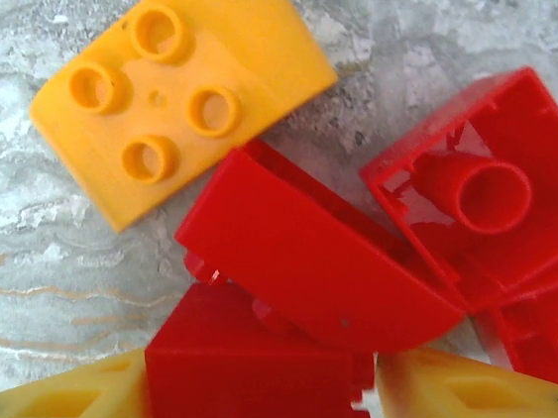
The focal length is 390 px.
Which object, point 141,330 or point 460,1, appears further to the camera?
point 141,330

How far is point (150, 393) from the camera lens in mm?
72

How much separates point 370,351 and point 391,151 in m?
0.040

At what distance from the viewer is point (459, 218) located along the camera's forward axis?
0.069 metres

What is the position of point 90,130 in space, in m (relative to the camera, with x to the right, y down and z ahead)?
(-0.037, -0.016, 0.075)

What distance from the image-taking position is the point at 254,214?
6.2 centimetres

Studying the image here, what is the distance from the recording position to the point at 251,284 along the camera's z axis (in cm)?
6.6

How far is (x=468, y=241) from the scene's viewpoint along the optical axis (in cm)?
8.3

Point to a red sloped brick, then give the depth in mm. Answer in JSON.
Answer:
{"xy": [317, 263], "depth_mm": 64}

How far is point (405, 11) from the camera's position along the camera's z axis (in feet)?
0.273

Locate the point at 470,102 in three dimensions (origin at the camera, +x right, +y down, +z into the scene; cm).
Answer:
(3.4, -1.9, 7.0)

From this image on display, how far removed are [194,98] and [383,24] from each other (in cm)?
4.5

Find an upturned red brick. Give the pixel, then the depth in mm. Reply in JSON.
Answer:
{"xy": [476, 204], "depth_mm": 72}

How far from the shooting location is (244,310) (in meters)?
0.086

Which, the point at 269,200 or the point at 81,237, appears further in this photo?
the point at 81,237

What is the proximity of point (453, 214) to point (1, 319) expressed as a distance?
0.122m

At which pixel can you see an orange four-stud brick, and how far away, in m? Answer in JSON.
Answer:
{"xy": [173, 85], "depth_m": 0.071}

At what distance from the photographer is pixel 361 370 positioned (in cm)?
7.3

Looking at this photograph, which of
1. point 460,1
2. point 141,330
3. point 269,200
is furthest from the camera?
point 141,330

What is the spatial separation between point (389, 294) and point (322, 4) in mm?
62
